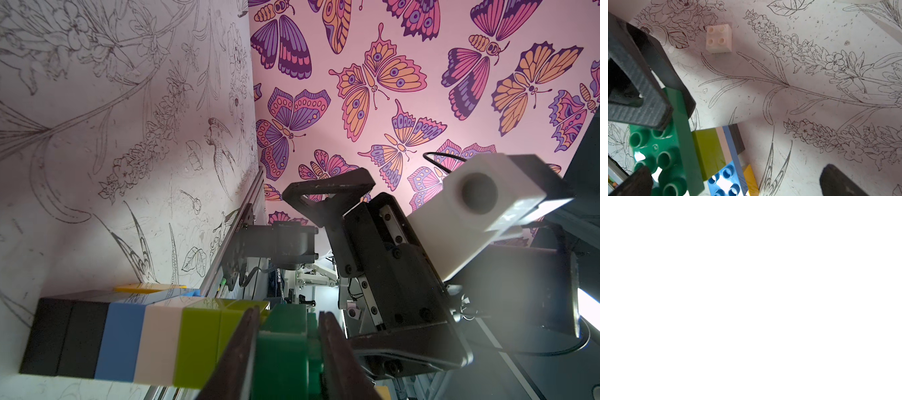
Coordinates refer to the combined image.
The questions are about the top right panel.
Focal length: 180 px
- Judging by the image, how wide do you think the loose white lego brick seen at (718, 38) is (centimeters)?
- 3.7cm
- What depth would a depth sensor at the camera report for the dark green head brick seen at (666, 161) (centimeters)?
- 10.2cm
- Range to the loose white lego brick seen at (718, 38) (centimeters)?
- 24.4cm
